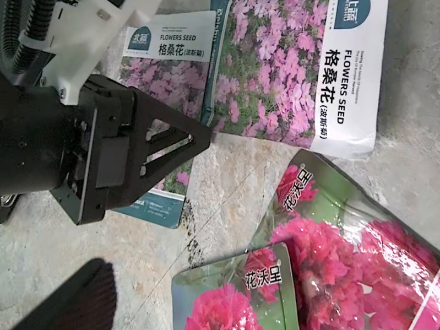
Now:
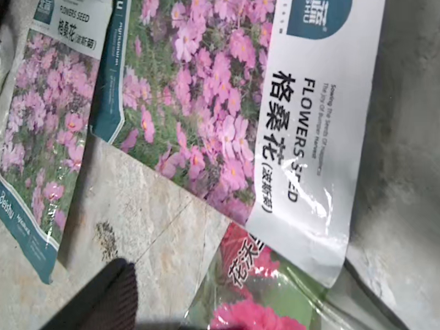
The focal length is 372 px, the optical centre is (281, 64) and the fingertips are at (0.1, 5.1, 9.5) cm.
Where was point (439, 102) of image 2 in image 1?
[407, 90]
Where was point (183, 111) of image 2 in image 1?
[264, 90]
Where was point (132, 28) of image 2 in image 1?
[225, 49]
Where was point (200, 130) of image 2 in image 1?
[277, 99]
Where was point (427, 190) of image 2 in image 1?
[402, 137]
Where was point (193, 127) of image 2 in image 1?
[271, 99]
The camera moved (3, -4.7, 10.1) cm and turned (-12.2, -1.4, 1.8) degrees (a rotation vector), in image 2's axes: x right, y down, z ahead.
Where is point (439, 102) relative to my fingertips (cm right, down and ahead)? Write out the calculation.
In image 1: (407, 90)
Lens distortion: small
Corrected for the turn = (407, 90) rotated by (12.2, 1.4, -1.8) degrees = (418, 6)
Disparity in y = 6 - 102 = -96 px
Pixels from centre = 6 - 64 = -58 px
Depth = (focal length · move down - pixels from centre · move ahead) / disparity = (372 · (-4.7) - (-58) · 10.1) / (-96) = (-1748.4 - (-585.8)) / (-96) = -1162.6 / (-96) = 12.1 cm
Right of the camera = (x - centre x) · depth / focal length = (439 - 281) · 12.1 / 372 = 5.1 cm
Down from the camera = (y - centre y) · depth / focal length = (102 - 64) · 12.1 / 372 = 1.2 cm
From the fingertips = (right, down, depth) - fingertips = (5.1, 1.2, 12.1) - (0.1, 5.1, 9.5) = (5.0, -3.9, 2.6) cm
Between the fingers? no
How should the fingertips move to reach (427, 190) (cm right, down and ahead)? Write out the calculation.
In image 1: (402, 137)
Lens distortion: small
Corrected for the turn = (402, 137) rotated by (12.2, 1.4, -1.8) degrees = (411, 53)
Disparity in y = 53 - 190 = -137 px
Pixels from centre = 53 - 64 = -11 px
Depth = (focal length · move down - pixels from centre · move ahead) / disparity = (372 · (-4.7) - (-11) · 10.1) / (-137) = (-1748.4 - (-111.1)) / (-137) = -1637.3 / (-137) = 12.0 cm
Right of the camera ≈ 4.7 cm
Down from the camera ≈ 3.8 cm
From the fingertips = (right, down, depth) - fingertips = (4.7, 3.8, 12.0) - (0.1, 5.1, 9.5) = (4.6, -1.3, 2.5) cm
Between the fingers? no
